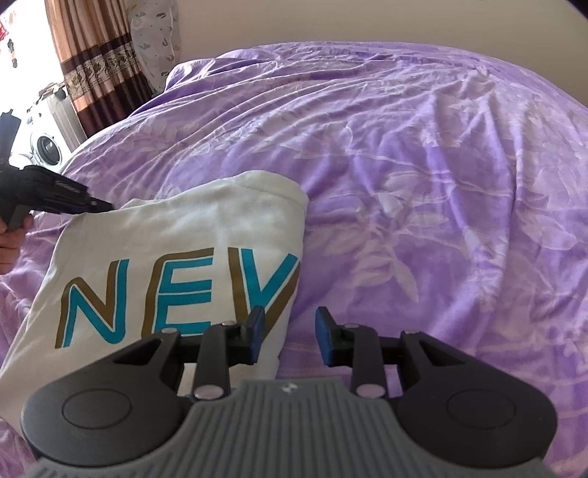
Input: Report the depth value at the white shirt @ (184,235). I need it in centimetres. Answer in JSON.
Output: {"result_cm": 22}
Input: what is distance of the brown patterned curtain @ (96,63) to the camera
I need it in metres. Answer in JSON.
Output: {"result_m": 0.97}
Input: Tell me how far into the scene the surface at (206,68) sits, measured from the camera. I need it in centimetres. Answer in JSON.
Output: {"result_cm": 63}
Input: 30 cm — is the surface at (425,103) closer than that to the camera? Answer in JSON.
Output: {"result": false}
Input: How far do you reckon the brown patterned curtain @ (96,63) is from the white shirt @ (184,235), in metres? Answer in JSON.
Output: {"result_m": 1.59}
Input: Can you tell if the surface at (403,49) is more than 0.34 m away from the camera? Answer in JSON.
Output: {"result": true}
